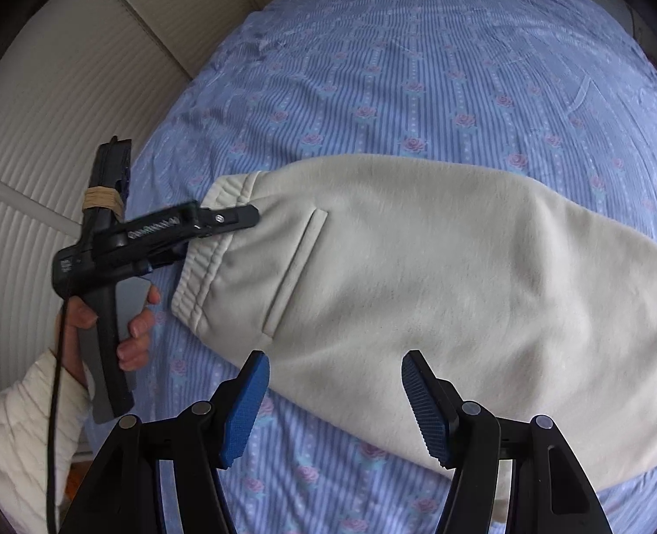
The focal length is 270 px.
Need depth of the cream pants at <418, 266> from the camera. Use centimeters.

About 18.5 cm from the camera.

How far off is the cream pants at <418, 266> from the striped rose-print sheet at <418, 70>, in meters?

Approximately 0.260 m.

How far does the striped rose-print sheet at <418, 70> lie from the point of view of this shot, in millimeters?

That's 255 mm.

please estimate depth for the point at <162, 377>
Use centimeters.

It's 24.2 cm away.

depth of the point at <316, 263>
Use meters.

It's roughly 0.204 m from the lens.

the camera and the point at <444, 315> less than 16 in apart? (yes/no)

yes

